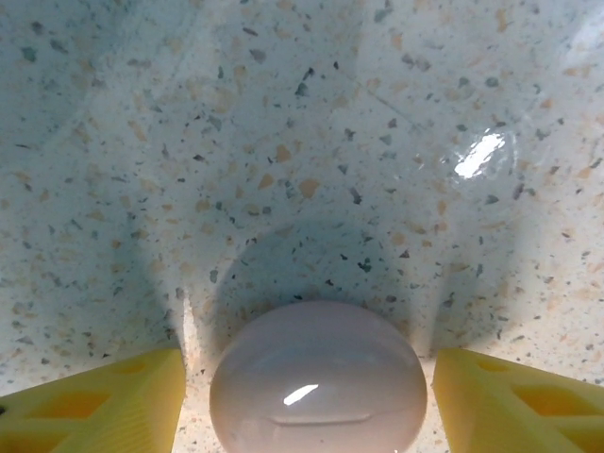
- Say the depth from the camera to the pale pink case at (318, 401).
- roughly 0.073 metres
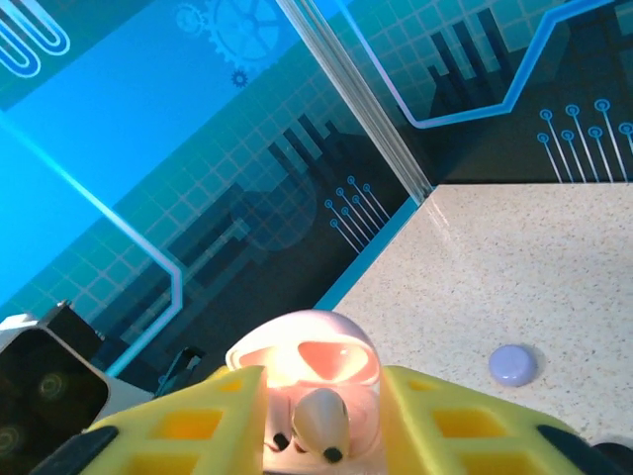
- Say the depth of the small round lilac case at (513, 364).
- roughly 0.429 metres
